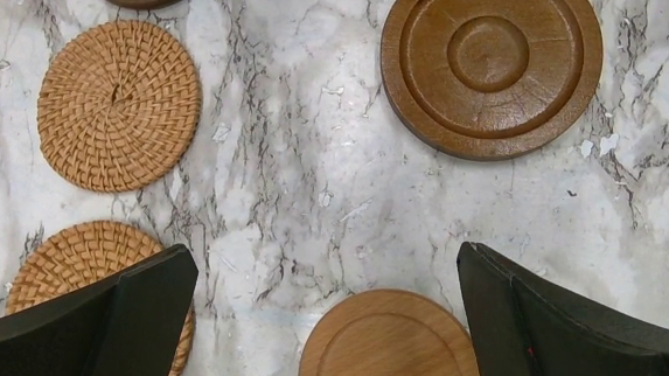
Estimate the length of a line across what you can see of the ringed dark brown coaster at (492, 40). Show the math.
Physical size ≈ 10.8 cm
Edges: (382, 55), (601, 55)
Size in the image = 601 - 382 = 219 px
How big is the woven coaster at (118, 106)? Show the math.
Physical size ≈ 9.8 cm
Edges: (119, 21), (119, 190)
Size in the image = 190 - 21 = 169 px
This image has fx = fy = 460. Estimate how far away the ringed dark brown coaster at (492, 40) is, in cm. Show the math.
Depth = focal length × physical size / size in the image = 460 × 10.8 / 219 = 22.7 cm
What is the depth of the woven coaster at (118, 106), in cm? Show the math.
Depth = focal length × physical size / size in the image = 460 × 9.8 / 169 = 26.7 cm
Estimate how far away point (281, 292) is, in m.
0.237
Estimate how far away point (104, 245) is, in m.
0.245
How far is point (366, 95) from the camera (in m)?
0.244
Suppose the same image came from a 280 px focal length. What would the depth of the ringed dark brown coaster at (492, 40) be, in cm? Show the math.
Depth = focal length × physical size / size in the image = 280 × 10.8 / 219 = 13.8 cm
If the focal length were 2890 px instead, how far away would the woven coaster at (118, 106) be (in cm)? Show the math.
Depth = focal length × physical size / size in the image = 2890 × 9.8 / 169 = 167.6 cm
